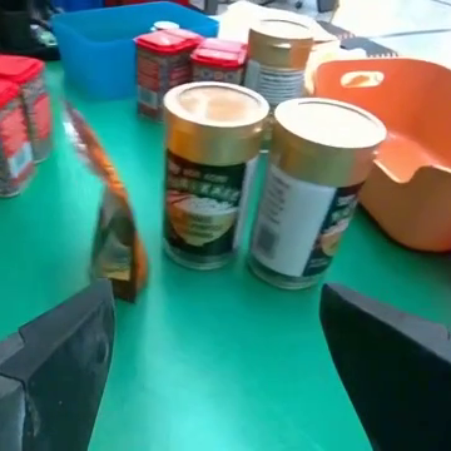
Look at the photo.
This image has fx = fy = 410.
(1) Which of the packet near (110, 232) or the jars near (213, 176) could be slid right, as the camera sees it, without getting any closer to the other?
Solution: the jars
(2) If the packet near (110, 232) were pushed sideways until it fit snugly against the jars near (213, 176), which way would it travel in the photo, right or left?
Solution: right
